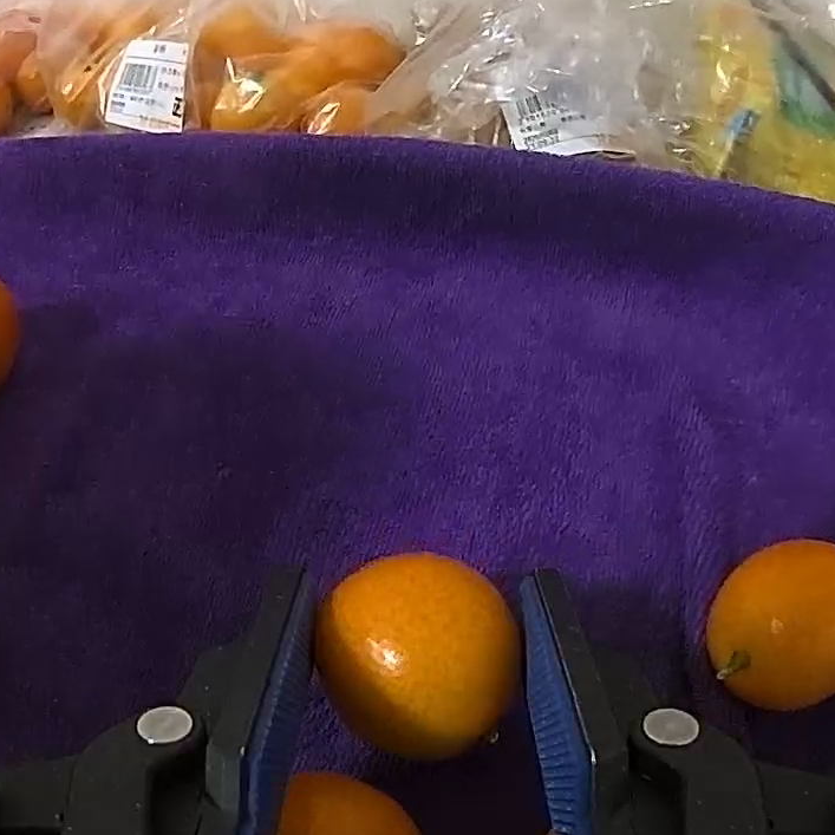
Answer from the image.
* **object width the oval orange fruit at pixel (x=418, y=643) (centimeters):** 3.1
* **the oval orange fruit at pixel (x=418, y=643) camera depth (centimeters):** 10.3
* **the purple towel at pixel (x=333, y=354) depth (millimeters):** 186
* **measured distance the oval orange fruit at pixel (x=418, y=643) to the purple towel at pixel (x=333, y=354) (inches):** 3.9
